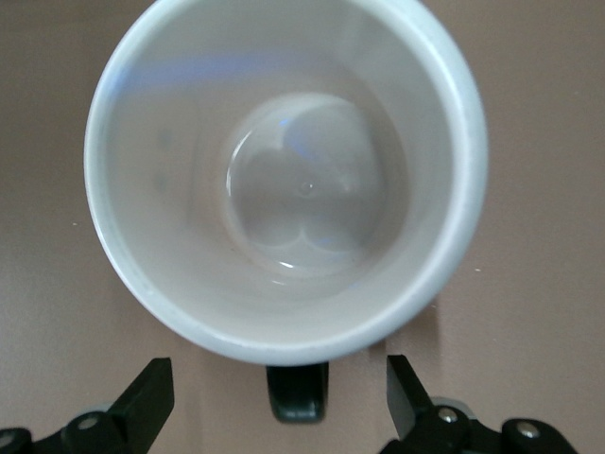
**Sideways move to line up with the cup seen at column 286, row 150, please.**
right: 0.3 cm

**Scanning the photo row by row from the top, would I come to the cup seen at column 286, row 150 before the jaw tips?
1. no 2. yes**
2

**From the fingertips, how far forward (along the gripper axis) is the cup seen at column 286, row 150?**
1.8 cm

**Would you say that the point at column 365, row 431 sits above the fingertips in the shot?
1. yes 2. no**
2

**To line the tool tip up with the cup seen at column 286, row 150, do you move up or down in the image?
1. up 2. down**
1

